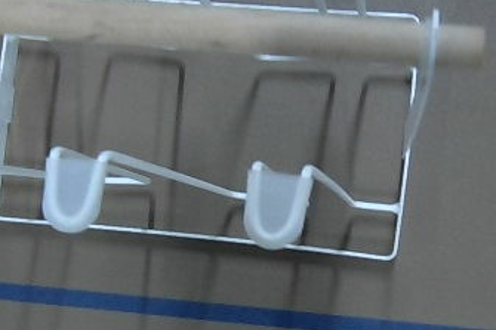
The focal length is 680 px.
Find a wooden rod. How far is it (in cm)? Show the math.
Location: (64, 17)
Edges: (127, 44), (130, 1)
Apparent size = sqrt((130 - 127)**2 + (44 - 1)**2) = 43 px
Physical size ~ 1.3 cm
Distance from the camera = focal length * physical size / apparent size = 680 * 1.3 / 43 = 20.6 cm
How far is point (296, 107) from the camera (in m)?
0.377
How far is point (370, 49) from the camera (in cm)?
20.1
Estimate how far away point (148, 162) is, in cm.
38.1
